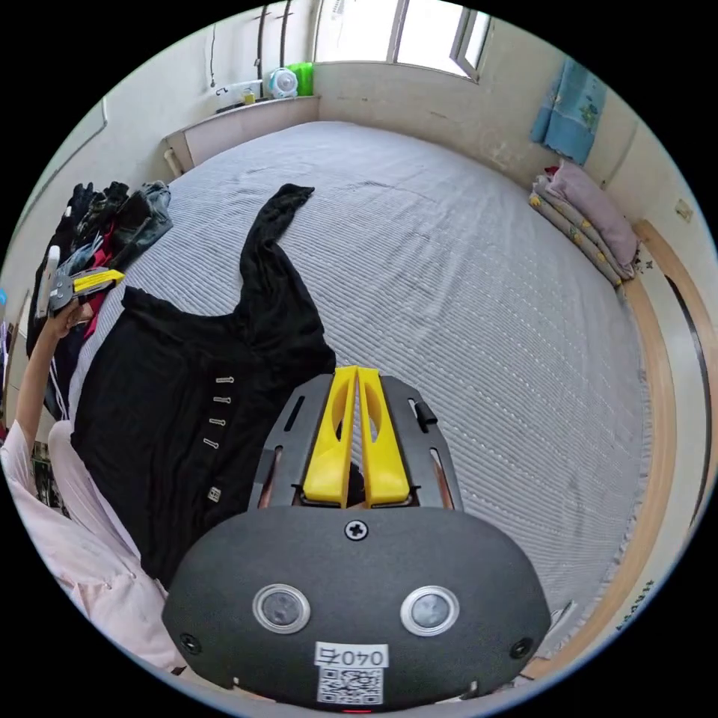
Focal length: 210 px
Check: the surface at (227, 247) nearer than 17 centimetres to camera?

nope

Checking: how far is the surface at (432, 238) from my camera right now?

40.3 centimetres

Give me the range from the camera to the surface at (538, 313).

36.5 centimetres

